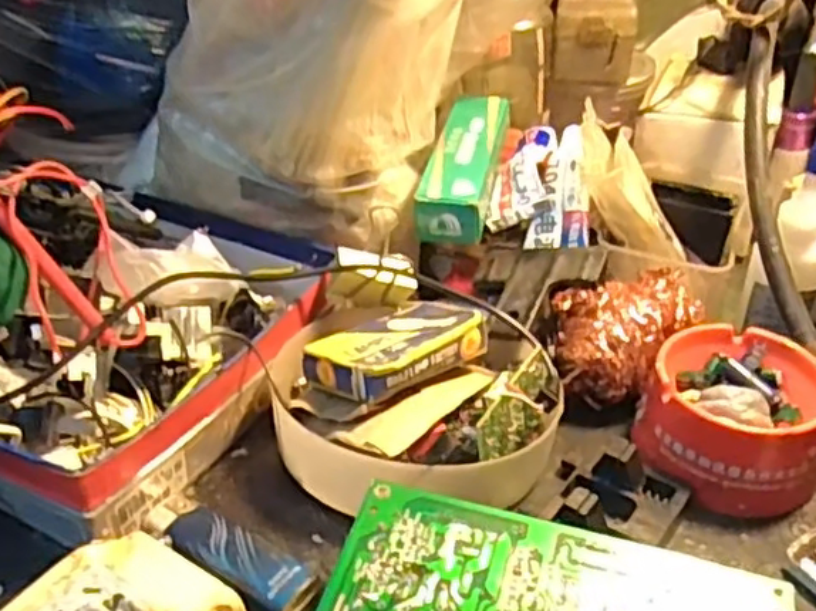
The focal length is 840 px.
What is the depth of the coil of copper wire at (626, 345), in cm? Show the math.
Edges: (551, 316), (704, 316)
Physical size ≈ 7.9 cm
Size in the image = 704 − 551 = 153 px
Distance = focal length × physical size ÷ size in the image = 840 × 7.9 ÷ 153 = 43.4 cm
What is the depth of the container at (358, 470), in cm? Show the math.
Edges: (271, 407), (564, 407)
Physical size ≈ 13.9 cm
Size in the image = 564 − 271 = 293 px
Distance = focal length × physical size ÷ size in the image = 840 × 13.9 ÷ 293 = 39.8 cm
